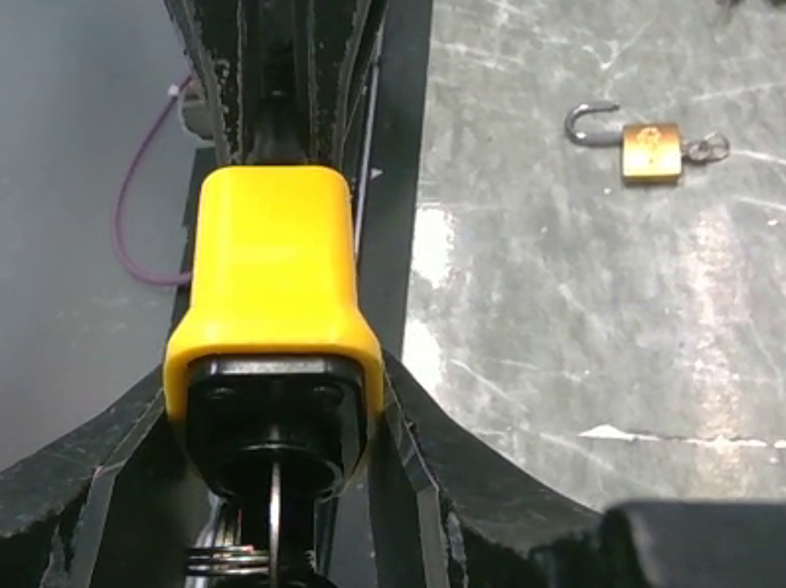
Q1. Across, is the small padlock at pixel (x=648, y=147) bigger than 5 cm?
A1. Nope

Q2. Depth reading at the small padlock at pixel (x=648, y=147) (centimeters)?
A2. 46.0 cm

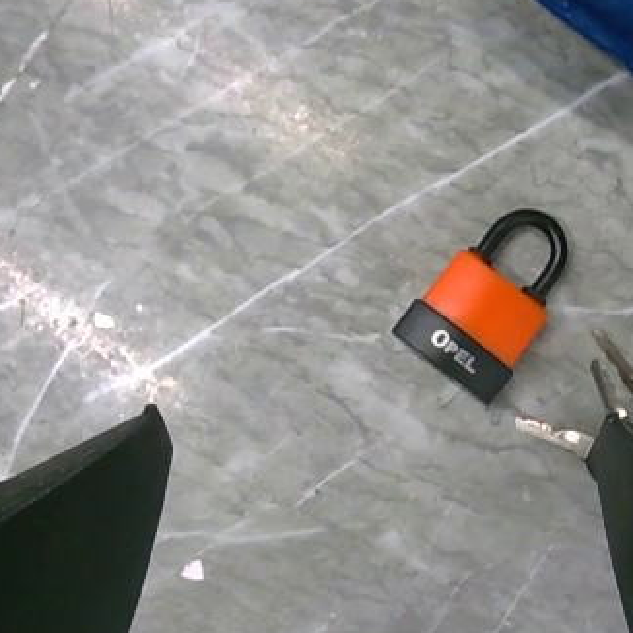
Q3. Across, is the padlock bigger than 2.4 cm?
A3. Yep

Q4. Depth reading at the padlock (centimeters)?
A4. 28.1 cm

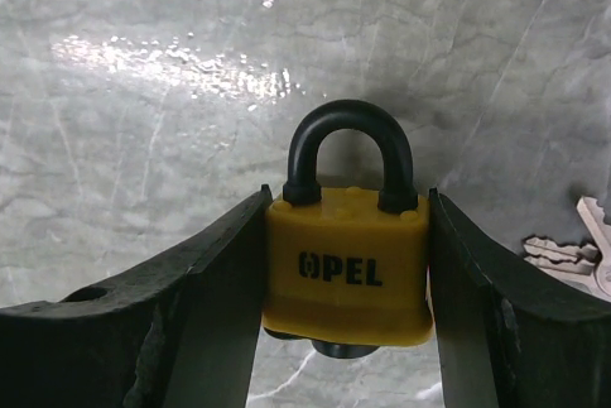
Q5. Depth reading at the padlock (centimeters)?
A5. 12.4 cm

